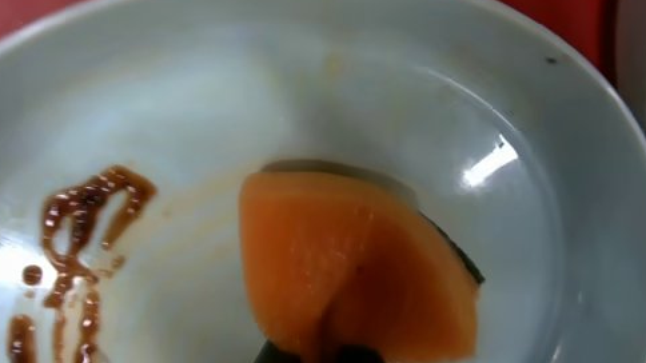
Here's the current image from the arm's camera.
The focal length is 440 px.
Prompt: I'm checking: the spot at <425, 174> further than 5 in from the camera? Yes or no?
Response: No

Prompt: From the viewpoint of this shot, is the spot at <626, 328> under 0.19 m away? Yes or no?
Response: Yes

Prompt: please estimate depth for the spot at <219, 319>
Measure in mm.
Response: 95 mm

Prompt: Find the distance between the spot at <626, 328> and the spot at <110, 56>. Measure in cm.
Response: 13.4 cm

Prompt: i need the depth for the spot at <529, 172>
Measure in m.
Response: 0.100 m

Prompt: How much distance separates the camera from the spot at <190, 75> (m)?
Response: 0.076 m

